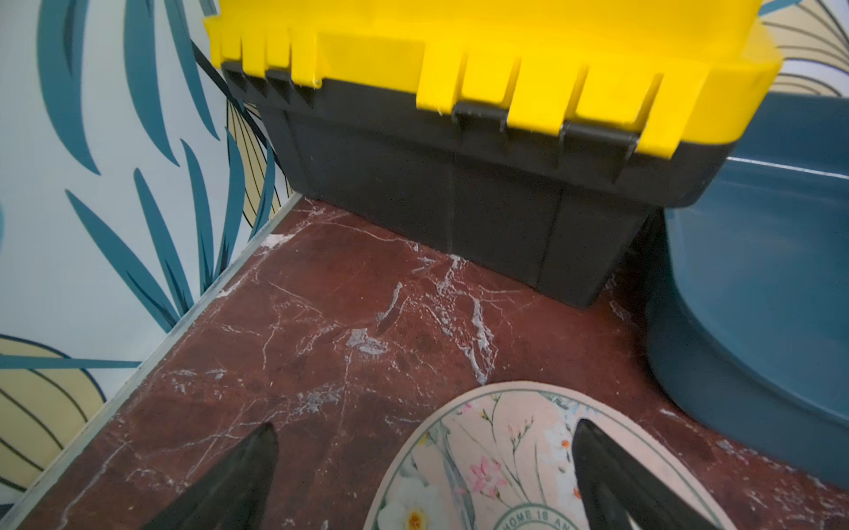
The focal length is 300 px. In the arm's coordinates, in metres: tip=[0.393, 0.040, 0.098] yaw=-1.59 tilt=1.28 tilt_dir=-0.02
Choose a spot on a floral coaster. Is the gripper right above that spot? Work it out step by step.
Floral coaster: pixel (495, 459)
Spot straight below the gripper: (424, 495)
Offset right in the image ≈ 0.040 m
Offset up in the image ≈ 0.015 m
Image right, in the arm's axes = (cos(yaw), sin(yaw)) = (cos(-1.59), sin(-1.59)) = (-0.019, -1.000)
Image up, in the arm's axes = (-sin(yaw), cos(yaw)) = (1.000, -0.019)
Move = offset right * image right + offset up * image up = 0.040 * (-0.019, -1.000) + 0.015 * (1.000, -0.019) = (0.014, -0.040) m
Target = tip + move = (0.393, 0.040) + (0.014, -0.040) = (0.407, 0.000) m
Length of the move = sqrt(0.014^2 + (-0.040)^2) = 0.042 m
Lined up (within 0.02 m)? 0.042 >= 0.02, so no
